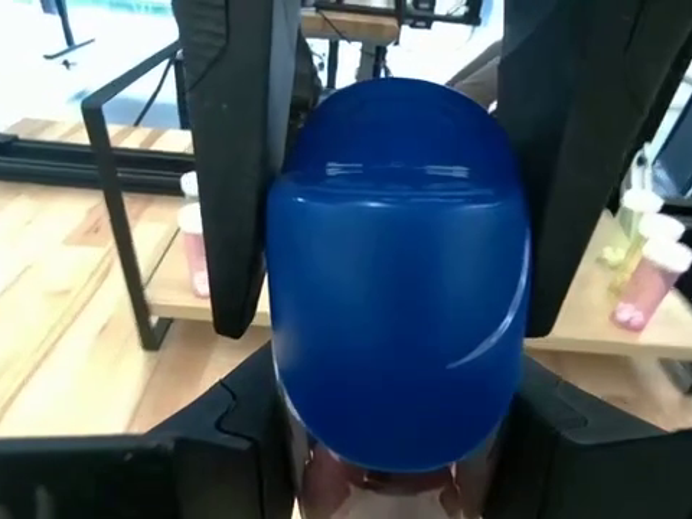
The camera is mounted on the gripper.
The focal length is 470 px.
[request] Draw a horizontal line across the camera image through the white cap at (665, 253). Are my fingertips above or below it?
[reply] below
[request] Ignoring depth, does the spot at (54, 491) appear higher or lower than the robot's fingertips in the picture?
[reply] lower
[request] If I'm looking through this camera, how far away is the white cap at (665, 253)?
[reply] 0.297 meters
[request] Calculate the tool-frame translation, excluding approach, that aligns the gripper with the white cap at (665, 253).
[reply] 0.205 meters to the right, then 0.039 meters down
